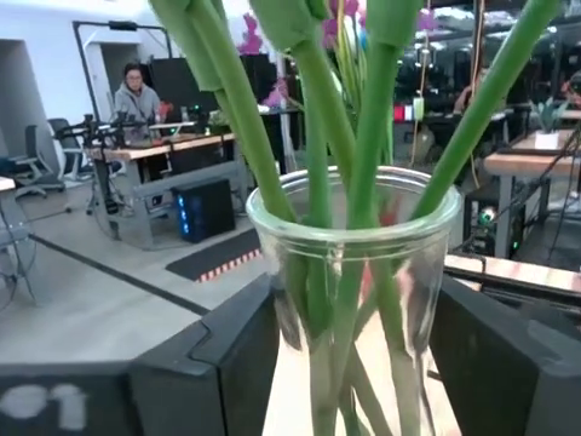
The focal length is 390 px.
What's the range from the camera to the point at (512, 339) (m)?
Approx. 0.06 metres.
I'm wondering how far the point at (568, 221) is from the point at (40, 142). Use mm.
Approx. 5200 millimetres.
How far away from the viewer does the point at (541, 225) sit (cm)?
Approx. 247 centimetres.
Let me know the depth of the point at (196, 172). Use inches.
Approx. 132 inches.
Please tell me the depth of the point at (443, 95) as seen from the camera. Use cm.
Approx. 430 centimetres.
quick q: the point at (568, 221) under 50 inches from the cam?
No.
